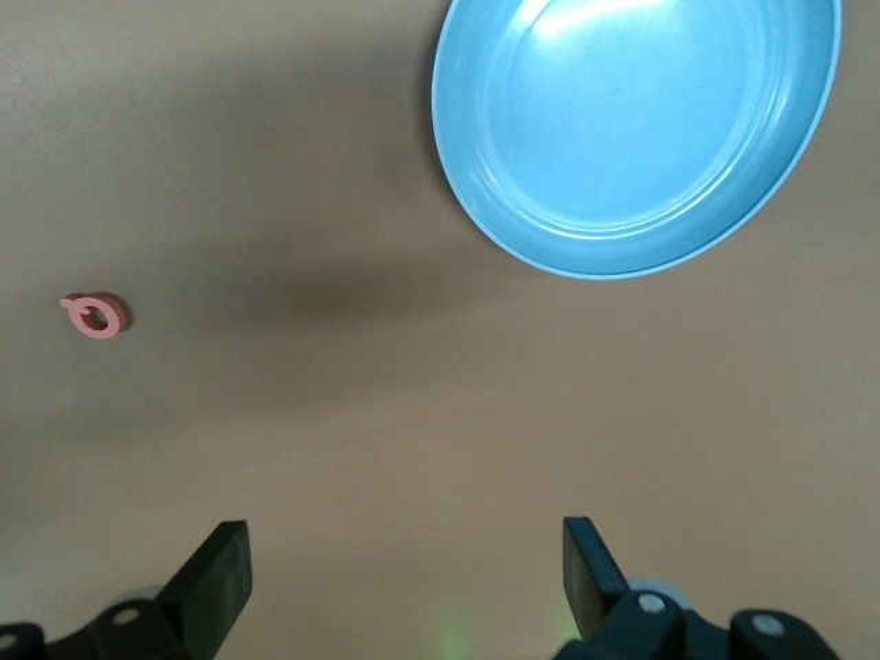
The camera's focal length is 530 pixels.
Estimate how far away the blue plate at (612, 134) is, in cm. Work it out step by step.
True span ≈ 19.2 cm
Edge pixels: (436, 139), (809, 139)
Span in pixels = 809 - 436 = 373 px
Distance from the camera = focal length · true span / span in pixels = 530 · 19.2 / 373 = 27.3 cm
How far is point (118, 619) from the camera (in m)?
0.101
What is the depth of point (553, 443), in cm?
41.3
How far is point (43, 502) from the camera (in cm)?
45.3
